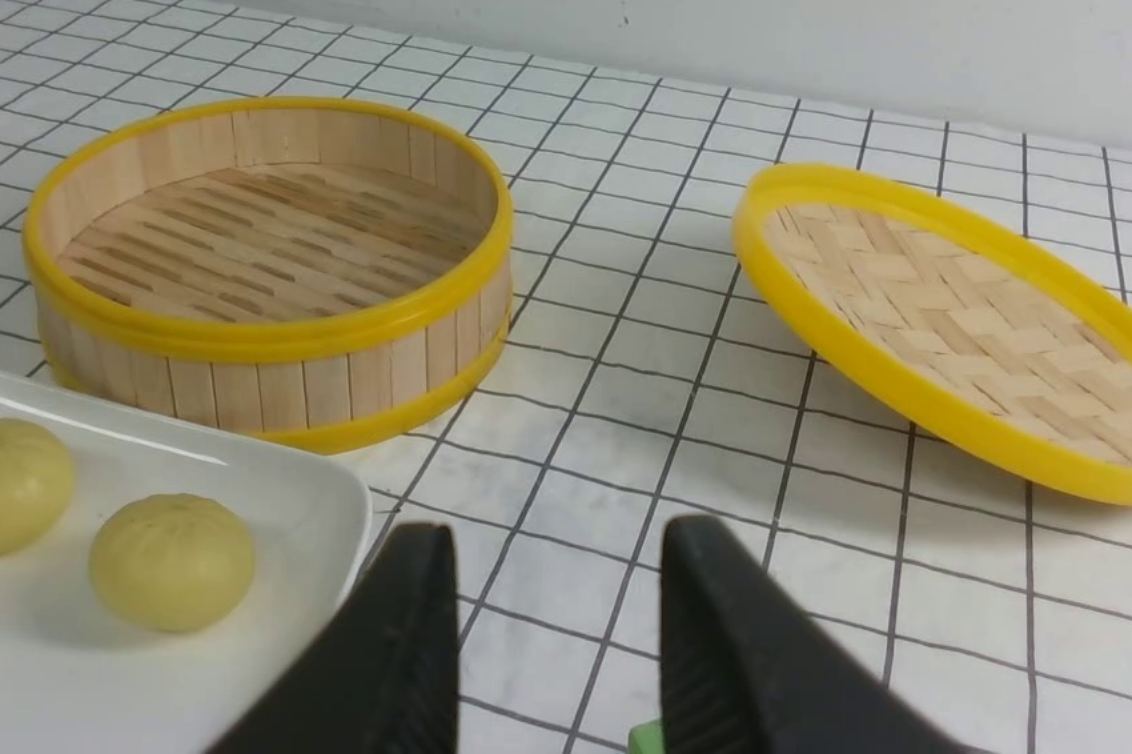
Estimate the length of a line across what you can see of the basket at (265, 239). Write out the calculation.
Real size: about 20.4 cm
Edges: (29, 275), (509, 275)
Size in pixels = 509 - 29 = 480 px
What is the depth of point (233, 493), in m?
0.474
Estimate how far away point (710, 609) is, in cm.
9.5
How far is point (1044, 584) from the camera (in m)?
0.457
